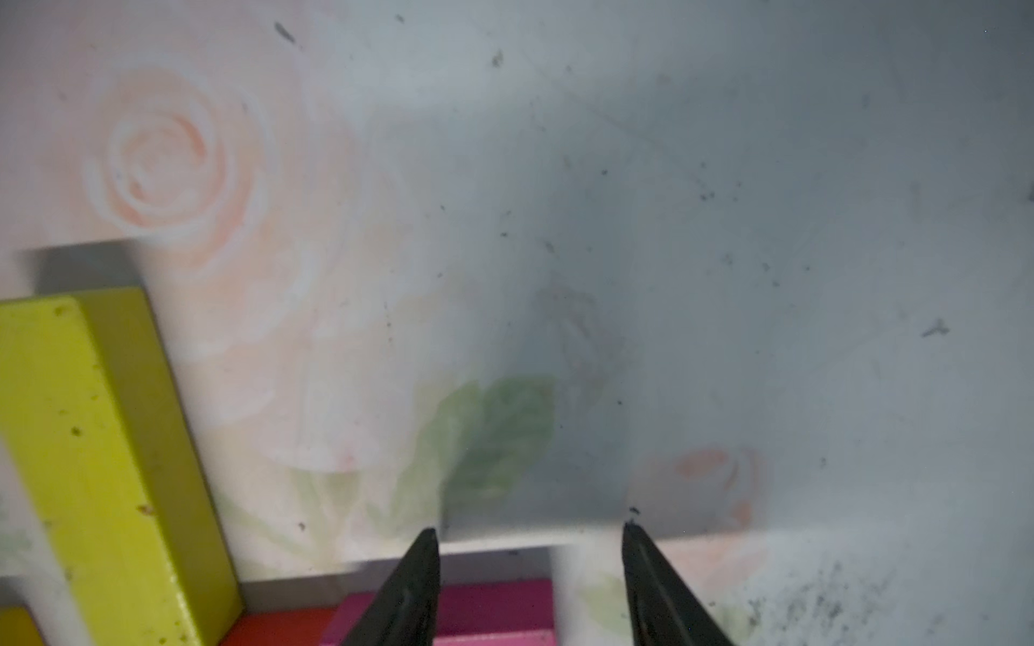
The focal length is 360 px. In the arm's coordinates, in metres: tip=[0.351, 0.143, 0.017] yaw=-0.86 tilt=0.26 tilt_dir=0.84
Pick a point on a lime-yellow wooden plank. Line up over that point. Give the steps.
Lime-yellow wooden plank: at (91, 415)
Going straight down, the gripper lands at: (520, 524)
Gap right in the picture: about -0.095 m
Gap up in the picture: about 0.035 m
Picture right, in the arm's axes = (cos(yaw), sin(yaw)) = (cos(-0.86), sin(-0.86)) = (0.652, -0.758)
Picture up, in the arm's axes = (-sin(yaw), cos(yaw)) = (0.758, 0.652)
Move = gap right * picture right + gap up * picture up = -0.095 * (0.652, -0.758) + 0.035 * (0.758, 0.652) = (-0.035, 0.095) m
New position = tip + move = (0.351, 0.143) + (-0.035, 0.095) = (0.316, 0.238) m
Distance to move = sqrt((-0.035)^2 + 0.095^2) = 0.101 m
Lined up before moving (within 0.02 m)? 0.101 >= 0.02, so no
